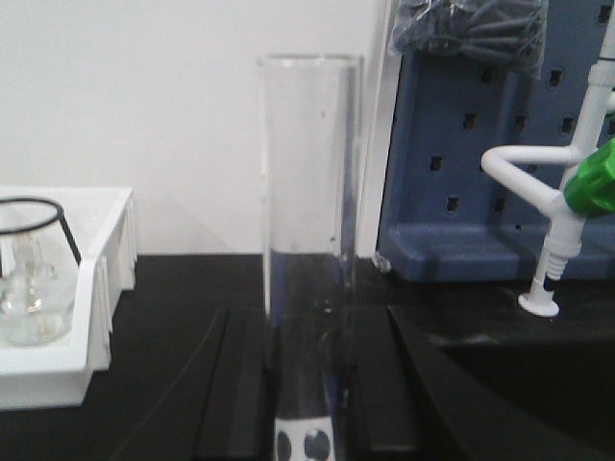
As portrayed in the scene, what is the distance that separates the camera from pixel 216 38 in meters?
0.560

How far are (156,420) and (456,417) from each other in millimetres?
45

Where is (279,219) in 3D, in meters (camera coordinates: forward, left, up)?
(0.090, 0.005, 0.000)

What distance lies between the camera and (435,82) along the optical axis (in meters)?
0.586

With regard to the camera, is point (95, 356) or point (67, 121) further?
point (67, 121)

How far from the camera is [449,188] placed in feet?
2.127

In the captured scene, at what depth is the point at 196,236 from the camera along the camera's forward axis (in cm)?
65.2

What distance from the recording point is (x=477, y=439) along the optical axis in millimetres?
63

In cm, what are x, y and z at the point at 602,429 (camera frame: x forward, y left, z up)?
(56.9, -35.2, -25.3)

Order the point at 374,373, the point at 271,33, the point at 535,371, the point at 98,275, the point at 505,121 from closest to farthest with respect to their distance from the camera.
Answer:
the point at 374,373
the point at 98,275
the point at 535,371
the point at 271,33
the point at 505,121

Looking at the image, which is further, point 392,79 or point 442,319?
point 392,79

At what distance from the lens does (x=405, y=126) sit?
60.6cm

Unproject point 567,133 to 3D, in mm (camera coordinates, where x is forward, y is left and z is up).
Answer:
(643, -351, 112)

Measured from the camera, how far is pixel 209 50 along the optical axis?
22.18 inches

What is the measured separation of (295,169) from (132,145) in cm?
55.4

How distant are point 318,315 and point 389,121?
1.814ft

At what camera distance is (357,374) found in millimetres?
87

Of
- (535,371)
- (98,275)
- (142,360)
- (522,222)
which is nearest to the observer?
(98,275)

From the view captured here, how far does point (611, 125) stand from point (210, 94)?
1.596 ft

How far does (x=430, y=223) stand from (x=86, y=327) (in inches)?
18.01

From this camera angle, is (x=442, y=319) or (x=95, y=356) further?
(x=442, y=319)

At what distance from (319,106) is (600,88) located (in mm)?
496

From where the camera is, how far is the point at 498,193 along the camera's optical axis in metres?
0.663
